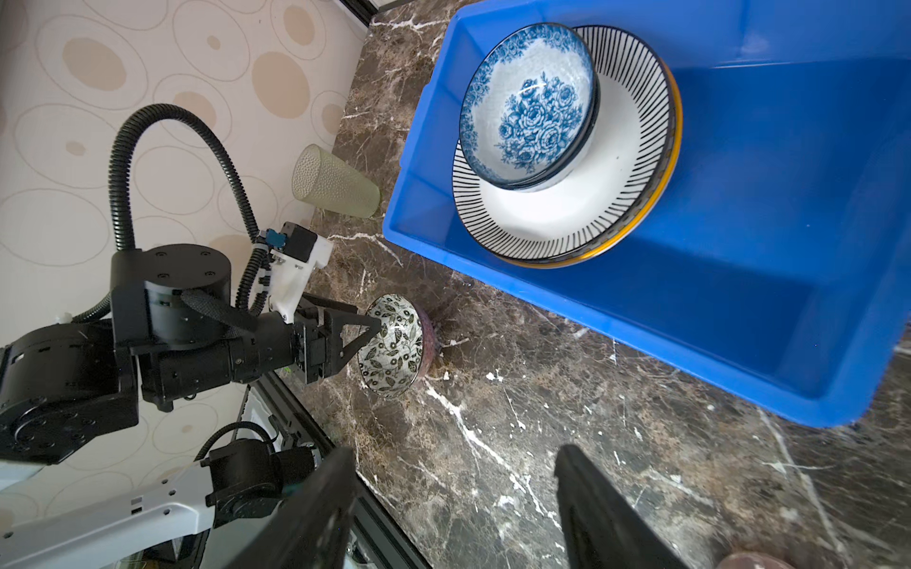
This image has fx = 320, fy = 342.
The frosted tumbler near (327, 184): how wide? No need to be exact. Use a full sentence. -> The width of the frosted tumbler near (327, 184) is 7 centimeters.
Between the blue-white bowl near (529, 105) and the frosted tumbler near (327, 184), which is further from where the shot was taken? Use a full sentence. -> Of the pair the frosted tumbler near (327, 184) and the blue-white bowl near (529, 105), the one farther out is the frosted tumbler.
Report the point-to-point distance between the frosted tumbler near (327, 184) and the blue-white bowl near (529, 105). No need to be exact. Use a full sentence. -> The segment joining the frosted tumbler near (327, 184) and the blue-white bowl near (529, 105) has a length of 30 centimeters.
